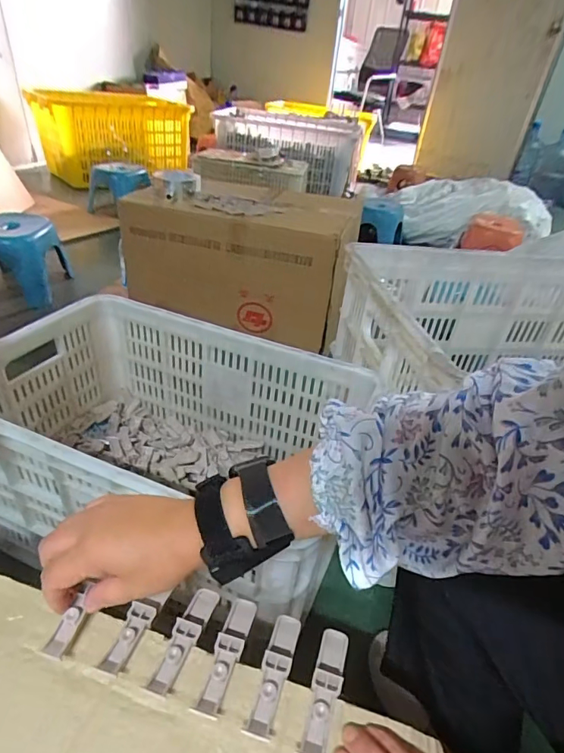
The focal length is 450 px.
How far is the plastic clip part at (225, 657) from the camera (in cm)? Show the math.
Opposite edges: (246, 600), (204, 715)
Actual size ≈ 9.4 cm
Apparent size = √((246 − 204)² + (715 − 600)²) = 122 px
Distance from the camera = focal length × actual size / apparent size = 450 × 9.4 / 122 = 34.7 cm
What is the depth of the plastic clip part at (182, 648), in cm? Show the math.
Opposite edges: (209, 589), (153, 693)
Actual size ≈ 9.2 cm
Apparent size = √((209 − 153)² + (693 − 589)²) = 118 px
Distance from the camera = focal length × actual size / apparent size = 450 × 9.2 / 118 = 35.1 cm
